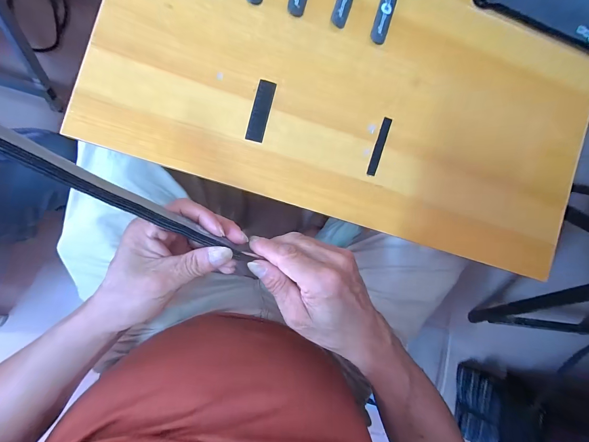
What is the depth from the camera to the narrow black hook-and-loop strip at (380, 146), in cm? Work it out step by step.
Opposite edges: (388, 117), (369, 176)
Real span across the view ≈ 7.3 cm
Apparent span = √((388 - 369)² + (176 - 117)²) = 62 px
Focal length ≈ 280 px
Distance = focal length · real span / apparent span = 280 · 7.3 / 62 = 33.0 cm
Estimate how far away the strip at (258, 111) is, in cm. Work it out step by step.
Opposite edges: (268, 81), (253, 141)
Real span across the view ≈ 7.0 cm
Apparent span = √((268 - 253)² + (141 - 81)²) = 62 px
Distance = focal length · real span / apparent span = 280 · 7.0 / 62 = 31.6 cm
